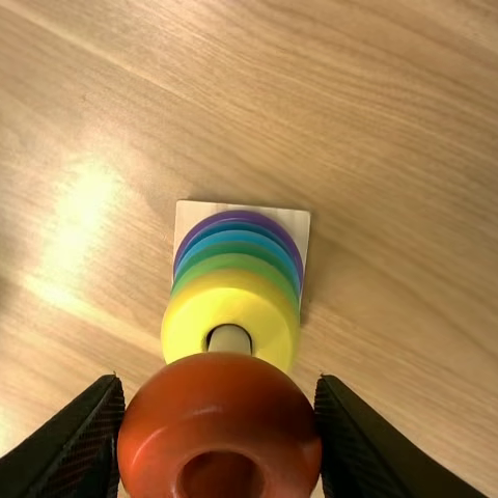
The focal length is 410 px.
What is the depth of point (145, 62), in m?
0.255
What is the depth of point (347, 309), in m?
0.276
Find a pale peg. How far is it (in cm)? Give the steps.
Pixel: (230, 340)
Opposite edges: (209, 337), (251, 341)
Size in the image = √((251 − 209)² + (341 − 337)²) = 42 px
True size ≈ 1.5 cm
Depth = focal length × true size / size in the image = 410 × 1.5 / 42 = 14.6 cm
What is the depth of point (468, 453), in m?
0.289
